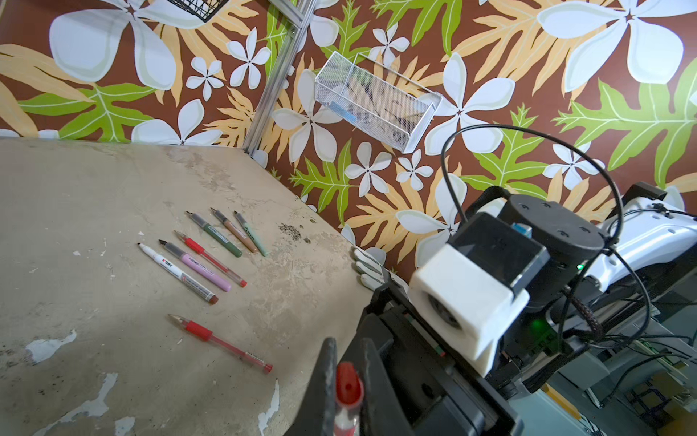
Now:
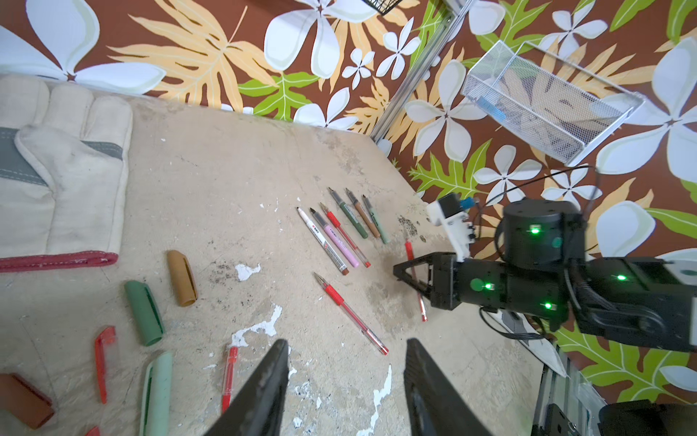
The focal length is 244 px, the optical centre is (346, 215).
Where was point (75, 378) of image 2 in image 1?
out of view
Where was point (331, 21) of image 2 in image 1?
[152, 25]
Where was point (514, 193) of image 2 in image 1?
[377, 182]
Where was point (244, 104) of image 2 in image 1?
[39, 126]
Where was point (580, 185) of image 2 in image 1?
[419, 167]
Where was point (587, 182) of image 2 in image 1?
[422, 164]
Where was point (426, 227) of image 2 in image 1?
[310, 229]
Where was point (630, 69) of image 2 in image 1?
[429, 75]
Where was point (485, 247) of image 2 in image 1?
[367, 233]
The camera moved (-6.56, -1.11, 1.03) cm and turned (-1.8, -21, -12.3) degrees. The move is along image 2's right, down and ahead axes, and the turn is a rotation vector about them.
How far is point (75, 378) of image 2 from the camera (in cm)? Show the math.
Same point in image 1: out of view, so can't triangulate
Estimated depth ~ 17.8 cm
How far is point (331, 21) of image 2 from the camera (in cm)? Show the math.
Same point in image 1: (152, 25)
Lens distortion: small, but non-square pixels can throw off triangulation
Estimated depth ~ 50.6 cm
